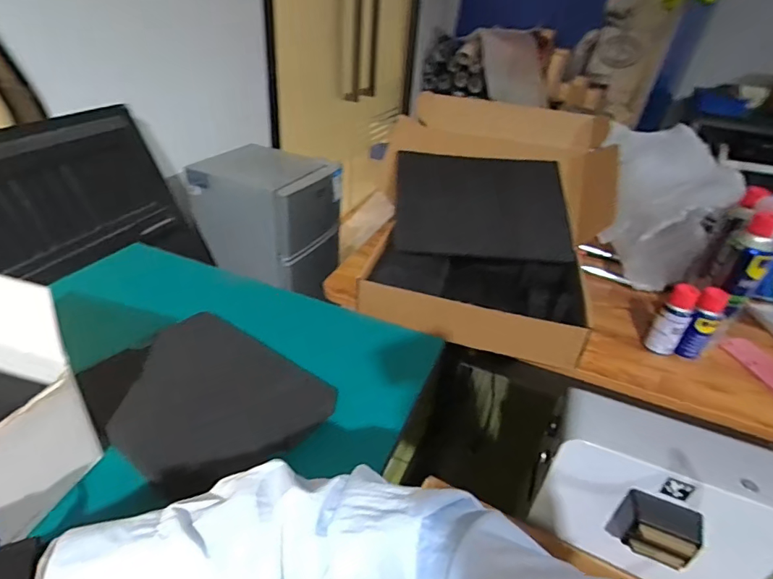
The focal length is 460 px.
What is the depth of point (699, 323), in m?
0.71
